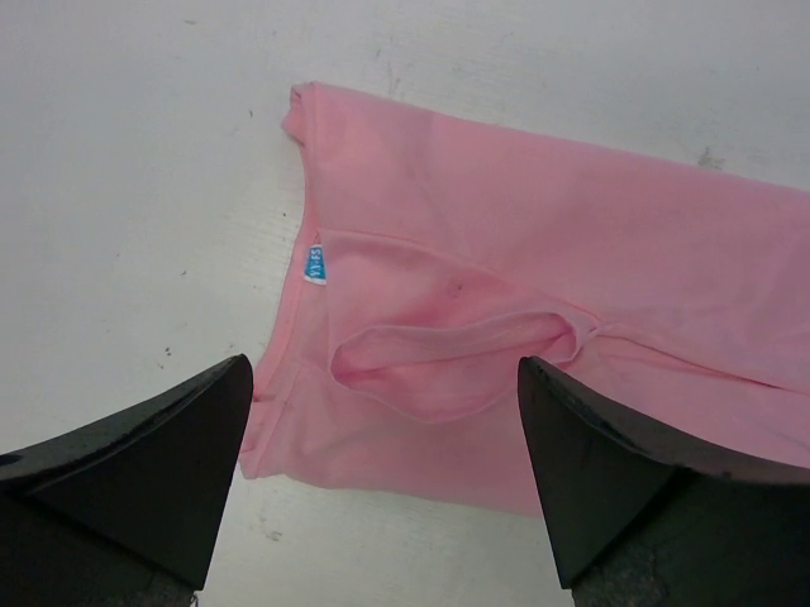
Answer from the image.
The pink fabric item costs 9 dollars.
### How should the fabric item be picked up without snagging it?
Pinch a fold gently, then lift slowly

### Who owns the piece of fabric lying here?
Can't tell from the photo

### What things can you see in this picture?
Pink fabric with a blue label, a white surface, two dark gripper fingers

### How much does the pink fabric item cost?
9 dollars

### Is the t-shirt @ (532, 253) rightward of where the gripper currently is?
yes

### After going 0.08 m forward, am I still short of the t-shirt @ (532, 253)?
yes

